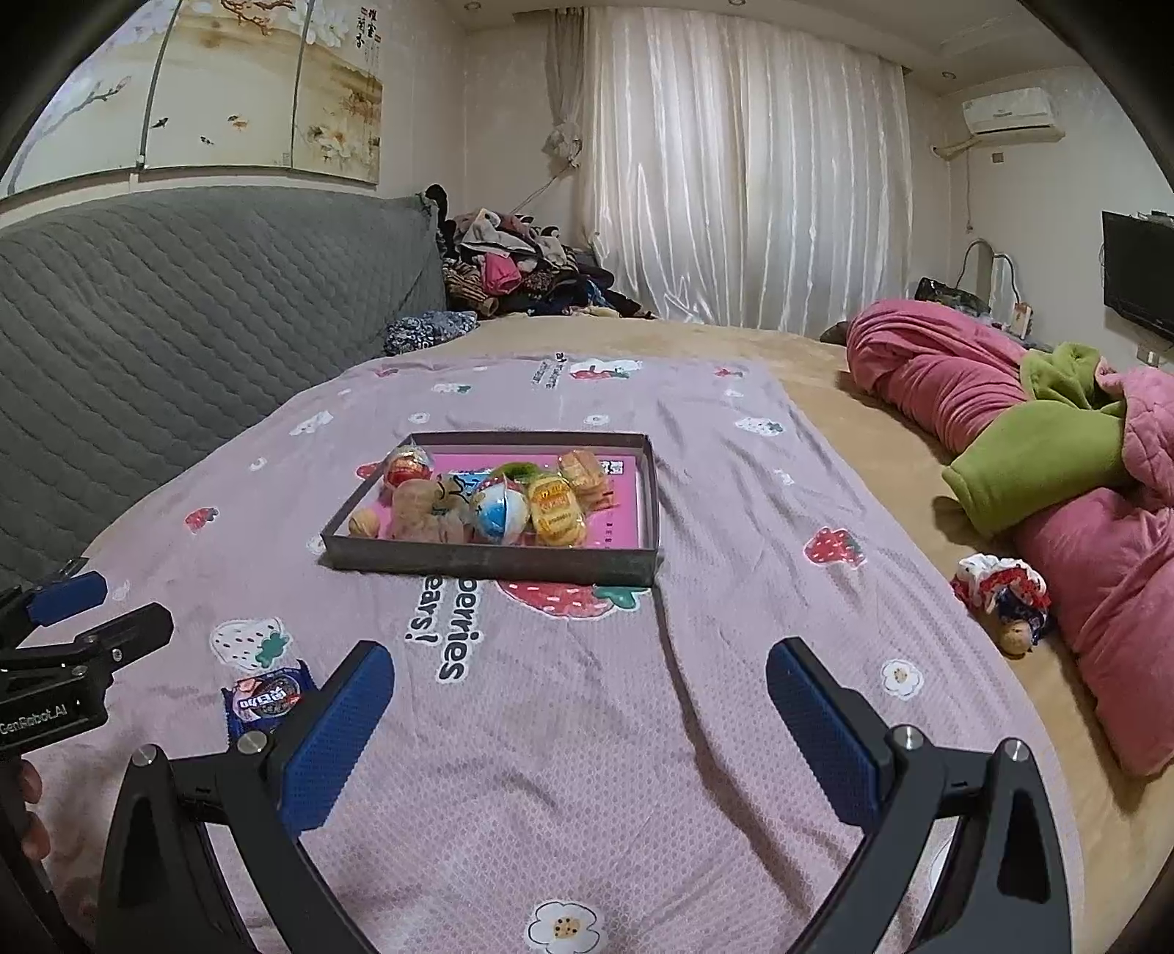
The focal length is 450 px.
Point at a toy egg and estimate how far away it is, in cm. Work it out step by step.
Pixel: (499, 508)
Edge pixels: (499, 478), (499, 543)
Size in pixels = 543 - 478 = 65 px
Physical size: about 5.6 cm
Distance = focal length * physical size / size in pixels = 450 * 5.6 / 65 = 38.8 cm
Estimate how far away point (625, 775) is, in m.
0.21
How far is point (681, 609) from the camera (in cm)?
31.7
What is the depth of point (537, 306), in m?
1.82
